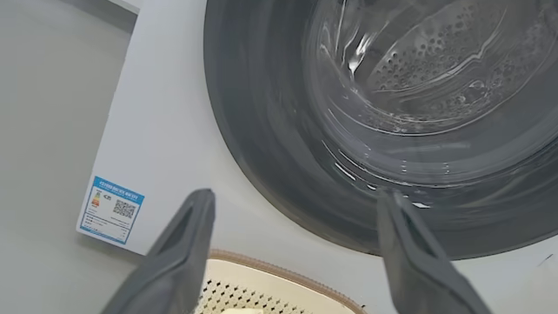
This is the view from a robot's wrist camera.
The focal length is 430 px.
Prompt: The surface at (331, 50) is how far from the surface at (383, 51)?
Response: 62 millimeters

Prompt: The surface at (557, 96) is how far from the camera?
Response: 447 millimeters

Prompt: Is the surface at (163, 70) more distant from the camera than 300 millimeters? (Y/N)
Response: Y

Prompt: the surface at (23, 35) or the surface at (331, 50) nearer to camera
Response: the surface at (331, 50)

